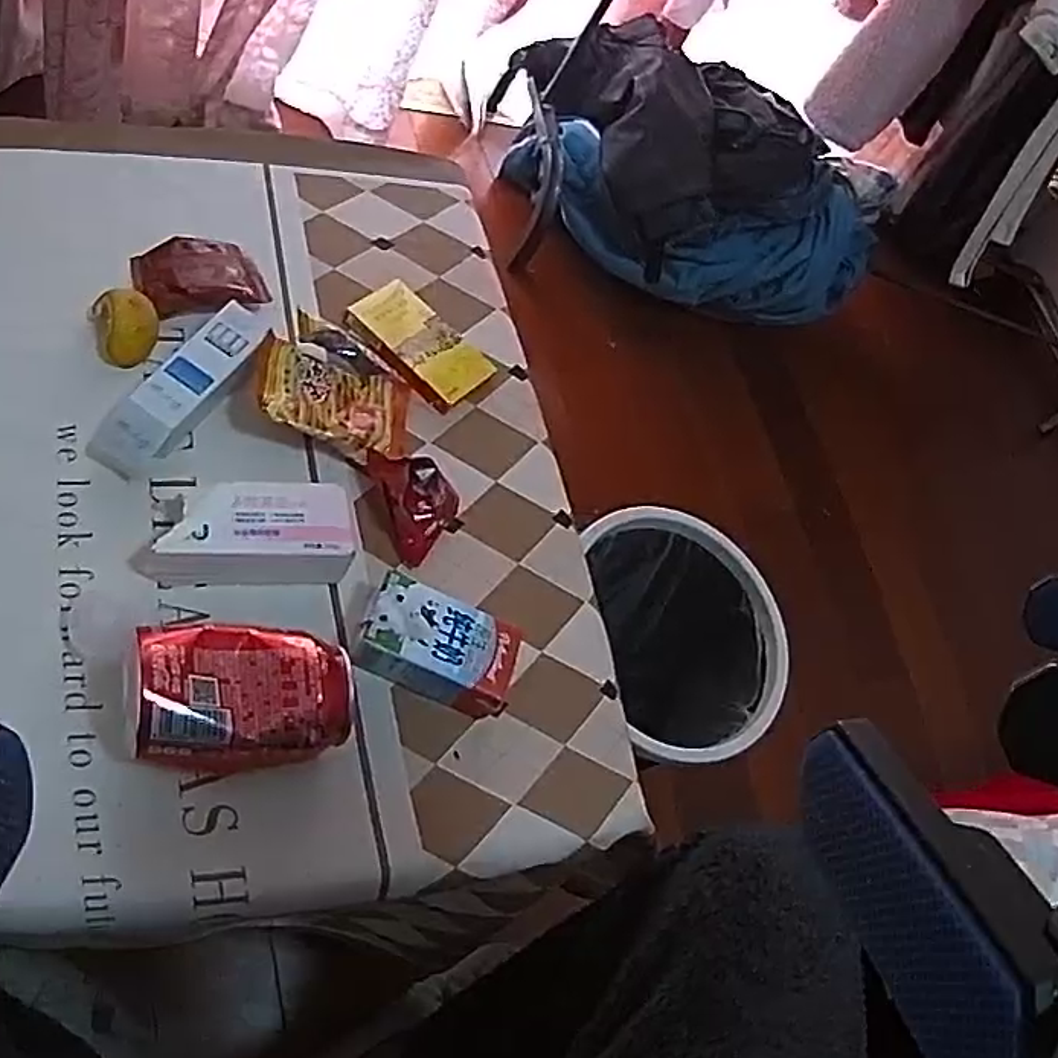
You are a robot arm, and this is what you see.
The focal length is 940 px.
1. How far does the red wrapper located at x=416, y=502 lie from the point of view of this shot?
I'd estimate 0.558 m.
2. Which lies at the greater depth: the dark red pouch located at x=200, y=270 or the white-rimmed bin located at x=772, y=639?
The white-rimmed bin is the farther one.
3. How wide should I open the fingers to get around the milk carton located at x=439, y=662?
roughly 0.057 m
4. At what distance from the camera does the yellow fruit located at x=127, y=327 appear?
The camera is 0.558 m from the yellow fruit located at x=127, y=327.
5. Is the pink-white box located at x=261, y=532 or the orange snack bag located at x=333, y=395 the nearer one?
Should be the pink-white box.
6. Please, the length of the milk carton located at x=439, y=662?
Looks like 0.091 m.
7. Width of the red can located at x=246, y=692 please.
I'd put it at 0.072 m.
